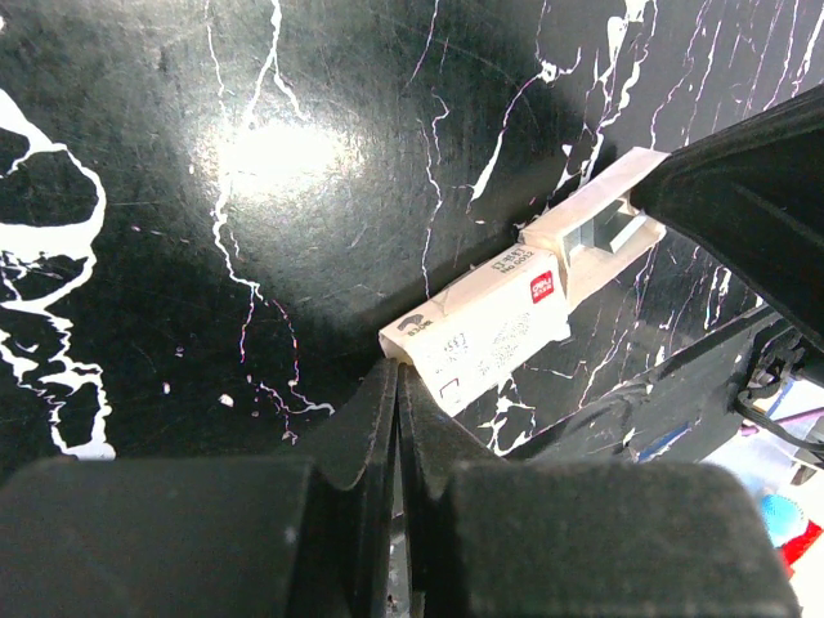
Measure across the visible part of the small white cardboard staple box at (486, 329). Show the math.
Real size ~ 3.2 cm
Edges: (455, 282), (513, 369)
Apparent size = sqrt((513 - 455)**2 + (369 - 282)**2) = 105 px
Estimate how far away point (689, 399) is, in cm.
32.1
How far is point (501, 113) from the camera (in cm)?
13.3
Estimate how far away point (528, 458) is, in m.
0.235
